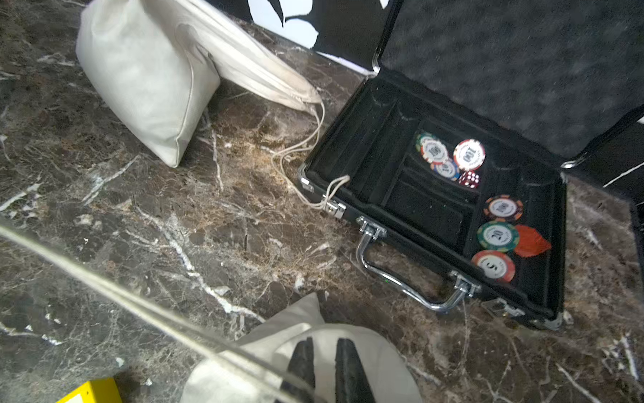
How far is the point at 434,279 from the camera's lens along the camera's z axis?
269mm

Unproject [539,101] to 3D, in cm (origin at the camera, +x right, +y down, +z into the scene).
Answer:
(26.9, -11.4, 30.3)

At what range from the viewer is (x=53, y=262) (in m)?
0.221

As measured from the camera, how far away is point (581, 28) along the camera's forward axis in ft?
0.832

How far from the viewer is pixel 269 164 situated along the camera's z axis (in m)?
0.306

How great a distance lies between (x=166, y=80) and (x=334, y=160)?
18.4cm

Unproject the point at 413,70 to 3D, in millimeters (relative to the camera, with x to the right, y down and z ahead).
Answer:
(130, -172, 349)

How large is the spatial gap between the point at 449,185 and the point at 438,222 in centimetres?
5.7

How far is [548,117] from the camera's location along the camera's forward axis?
0.306 meters

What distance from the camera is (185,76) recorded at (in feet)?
0.804

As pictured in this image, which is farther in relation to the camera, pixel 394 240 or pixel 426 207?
pixel 426 207

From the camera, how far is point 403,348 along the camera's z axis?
233 millimetres

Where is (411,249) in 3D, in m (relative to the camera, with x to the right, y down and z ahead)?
(0.093, 0.047, 0.249)

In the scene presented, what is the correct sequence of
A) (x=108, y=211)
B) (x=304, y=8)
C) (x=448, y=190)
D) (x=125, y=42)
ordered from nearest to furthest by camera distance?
(x=125, y=42) → (x=108, y=211) → (x=448, y=190) → (x=304, y=8)

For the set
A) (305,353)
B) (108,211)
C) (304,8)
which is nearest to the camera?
(305,353)

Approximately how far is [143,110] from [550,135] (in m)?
0.481

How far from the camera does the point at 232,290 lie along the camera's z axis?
233 millimetres

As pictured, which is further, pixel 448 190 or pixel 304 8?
pixel 304 8

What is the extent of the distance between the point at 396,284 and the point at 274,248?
0.136 metres

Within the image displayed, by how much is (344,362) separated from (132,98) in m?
0.296

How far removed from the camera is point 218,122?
32.2 centimetres

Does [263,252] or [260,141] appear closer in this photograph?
[263,252]

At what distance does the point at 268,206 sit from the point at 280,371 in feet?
0.610
